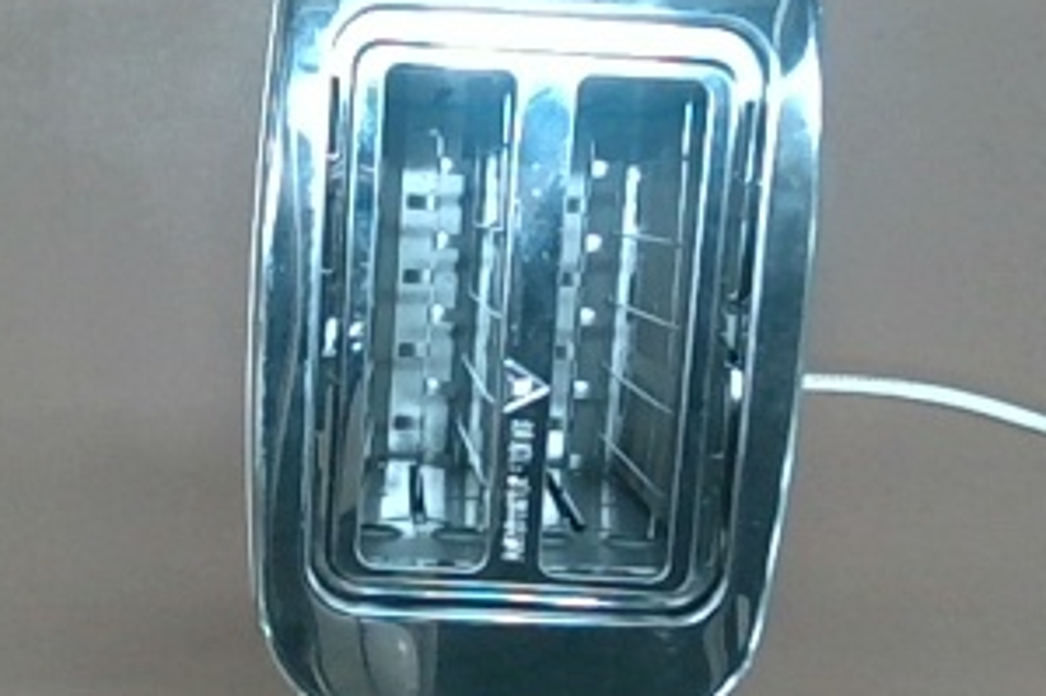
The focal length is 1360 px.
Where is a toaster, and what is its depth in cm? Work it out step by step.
Position in the image: (533, 341)
Edges: (254, 292), (802, 337)
Size in pixels = √((802 - 254)² + (337 - 292)²) = 550 px
Real size ≈ 15.3 cm
Distance = focal length · real size / size in pixels = 1360 · 15.3 / 550 = 37.8 cm
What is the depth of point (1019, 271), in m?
0.555
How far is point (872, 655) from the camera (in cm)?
58.0
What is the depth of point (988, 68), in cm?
54.2
